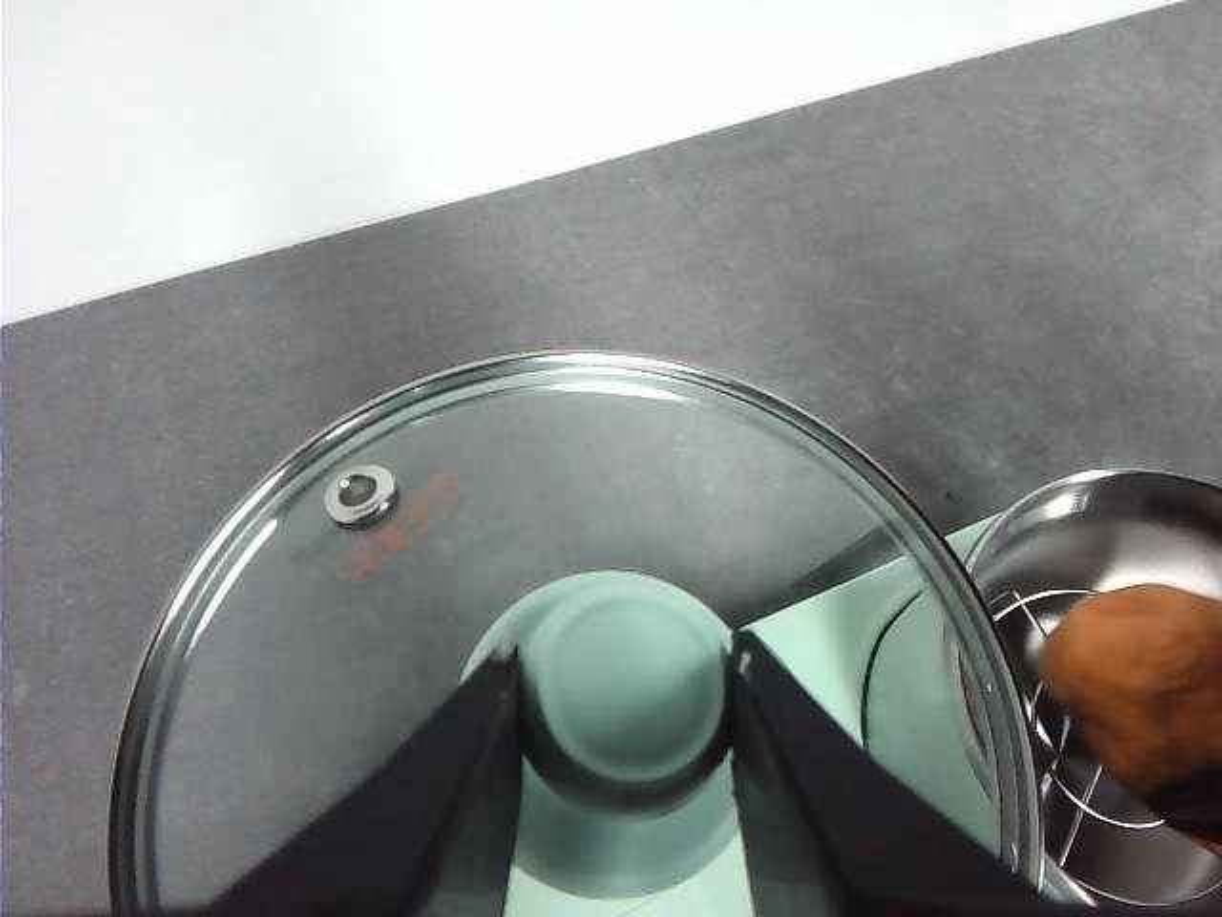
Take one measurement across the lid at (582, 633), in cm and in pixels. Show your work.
Actual span ≈ 15.6 cm
Edges: (157, 633), (991, 633)
Span in pixels = 991 − 157 = 834 px
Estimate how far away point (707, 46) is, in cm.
51.1
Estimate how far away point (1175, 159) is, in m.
0.588
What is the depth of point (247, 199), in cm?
45.8
